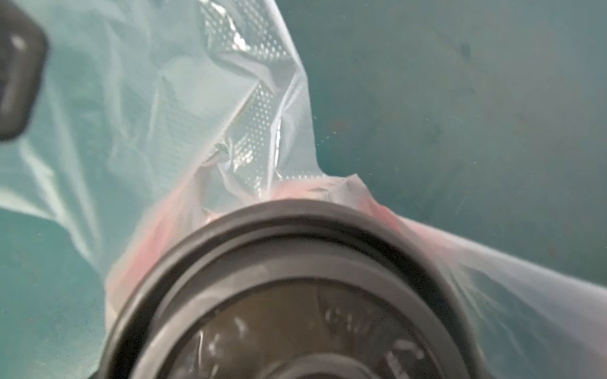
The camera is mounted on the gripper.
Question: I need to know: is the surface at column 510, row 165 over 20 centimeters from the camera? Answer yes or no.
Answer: Yes.

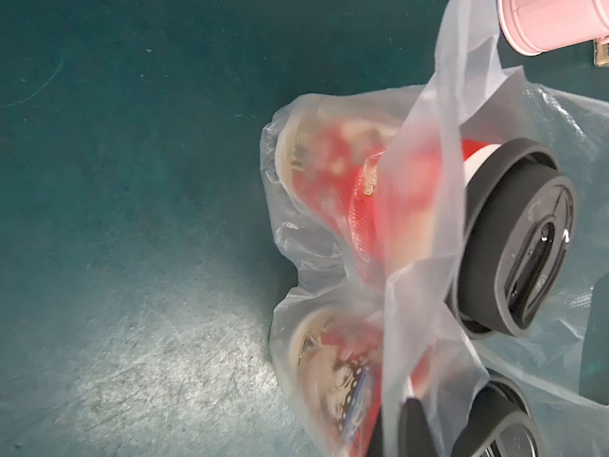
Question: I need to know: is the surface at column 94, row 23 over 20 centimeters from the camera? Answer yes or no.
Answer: Yes.

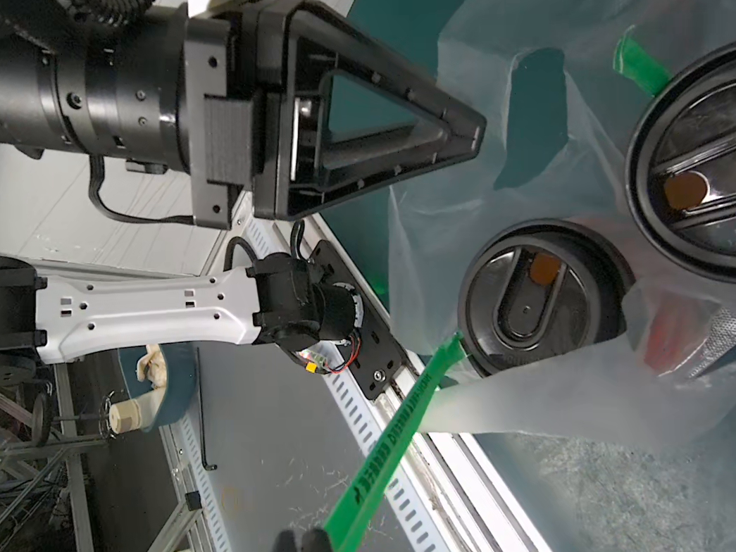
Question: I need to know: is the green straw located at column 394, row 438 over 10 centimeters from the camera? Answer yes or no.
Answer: Yes.

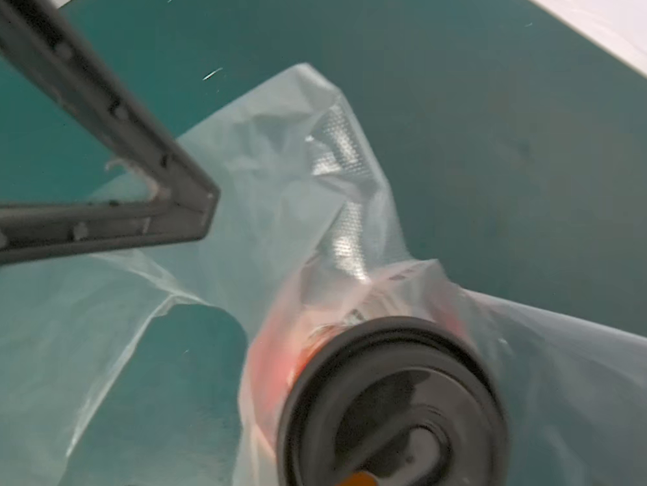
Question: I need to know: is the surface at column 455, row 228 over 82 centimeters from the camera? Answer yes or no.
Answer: No.

